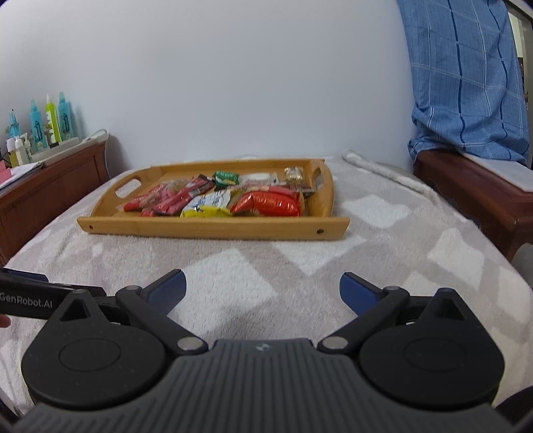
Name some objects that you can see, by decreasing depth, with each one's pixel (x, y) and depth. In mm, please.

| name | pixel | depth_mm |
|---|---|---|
| blue spray bottle | [66, 128] | 623 |
| green snack packet | [222, 179] | 384 |
| red snack packet | [153, 195] | 345 |
| red snack packet | [173, 205] | 318 |
| red snack packet | [146, 212] | 311 |
| wooden tray | [106, 217] | 296 |
| yellow snack packet | [200, 211] | 295 |
| red snack packet | [272, 201] | 280 |

